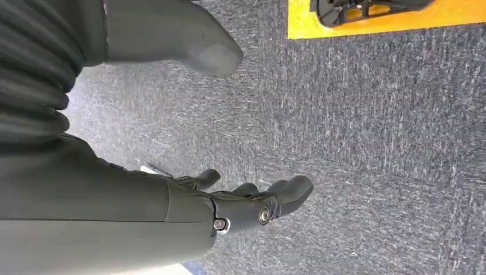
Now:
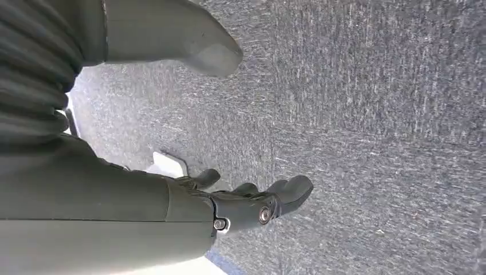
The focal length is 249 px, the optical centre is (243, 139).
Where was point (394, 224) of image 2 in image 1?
[366, 248]
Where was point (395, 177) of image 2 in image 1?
[367, 205]
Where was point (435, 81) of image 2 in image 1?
[401, 123]
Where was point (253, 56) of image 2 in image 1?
[241, 84]
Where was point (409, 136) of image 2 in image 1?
[379, 169]
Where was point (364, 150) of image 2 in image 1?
[340, 179]
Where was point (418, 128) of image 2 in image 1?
[387, 162]
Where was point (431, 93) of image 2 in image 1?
[398, 133]
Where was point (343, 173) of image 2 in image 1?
[321, 199]
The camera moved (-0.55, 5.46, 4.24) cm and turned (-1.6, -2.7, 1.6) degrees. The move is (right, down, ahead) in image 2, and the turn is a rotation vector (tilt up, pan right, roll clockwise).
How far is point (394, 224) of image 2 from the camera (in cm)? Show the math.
Same point in image 1: (366, 248)
Lens distortion: small
Without the rotation = (366, 248) rotated by (1.6, 2.7, -1.6) degrees = (382, 239)
Disparity in y = 239 - 224 = 15 px
Pixels from centre = 239 - 139 = 100 px
Depth = (focal length * move down - pixels from centre * move ahead) / disparity = (249 * 5.46 - 100 * 4.24) / 15 = (1359.54 - 424) / 15 = 935.54 / 15 = 62.4 cm
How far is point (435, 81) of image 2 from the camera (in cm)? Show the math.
Same point in image 1: (401, 123)
Lens distortion: small
Without the rotation = (401, 123) rotated by (1.6, 2.7, -1.6) degrees = (418, 111)
Disparity in y = 111 - 81 = 30 px
Pixels from centre = 111 - 139 = -28 px
Depth = (focal length * move down - pixels from centre * move ahead) / disparity = (249 * 5.46 - (-28) * 4.24) / 30 = (1359.54 - (-118.72)) / 30 = 1478.26 / 30 = 49.3 cm
